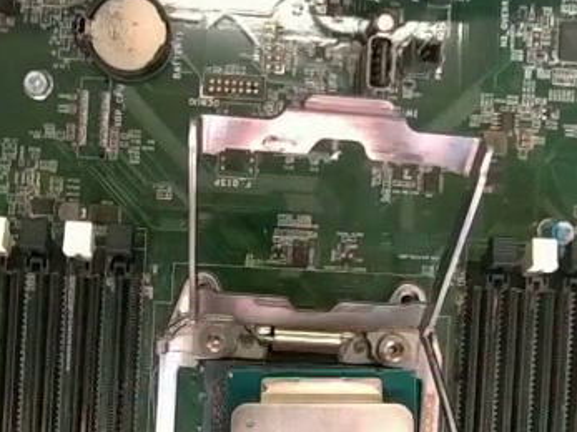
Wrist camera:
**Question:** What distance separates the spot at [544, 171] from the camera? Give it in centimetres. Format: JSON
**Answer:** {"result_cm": 18.3}

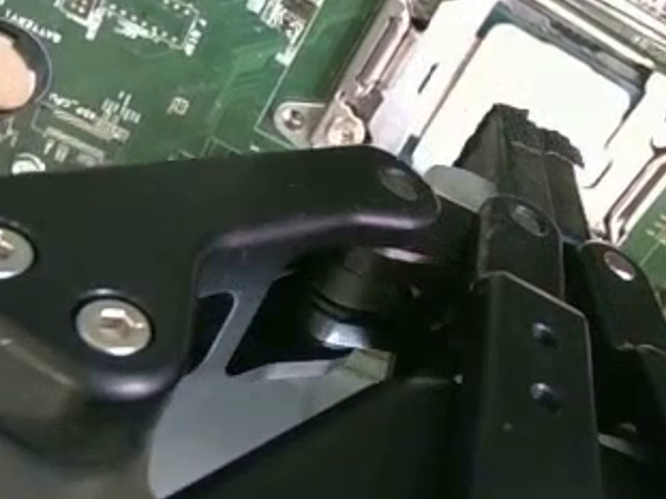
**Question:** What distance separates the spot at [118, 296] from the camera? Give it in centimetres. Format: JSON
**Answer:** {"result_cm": 7.6}

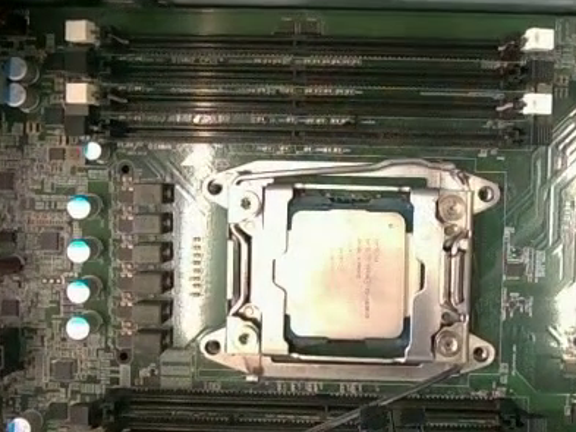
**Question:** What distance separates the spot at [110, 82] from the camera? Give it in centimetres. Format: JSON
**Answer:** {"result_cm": 20.3}

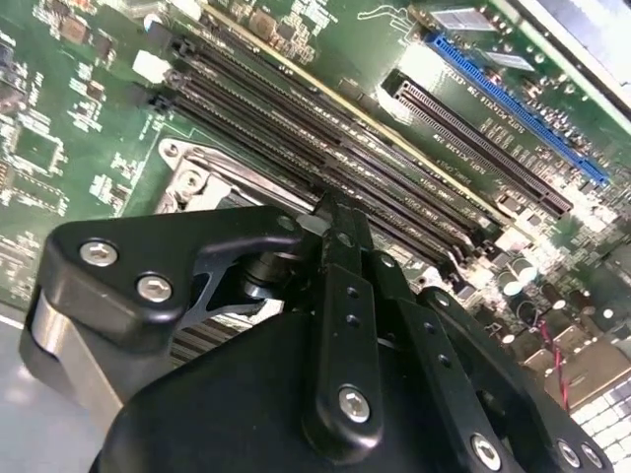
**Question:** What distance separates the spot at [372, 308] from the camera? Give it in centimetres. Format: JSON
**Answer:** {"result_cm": 8.9}

